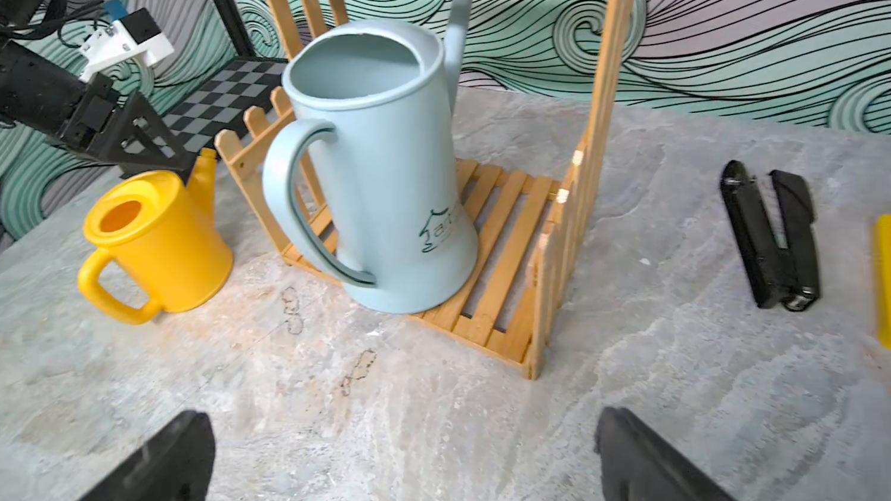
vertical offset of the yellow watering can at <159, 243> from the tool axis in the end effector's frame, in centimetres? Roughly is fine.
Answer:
12 cm down
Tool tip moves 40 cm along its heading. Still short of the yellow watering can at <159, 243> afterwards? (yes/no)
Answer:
no
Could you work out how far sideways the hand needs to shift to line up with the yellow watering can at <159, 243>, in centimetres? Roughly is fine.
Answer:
24 cm left
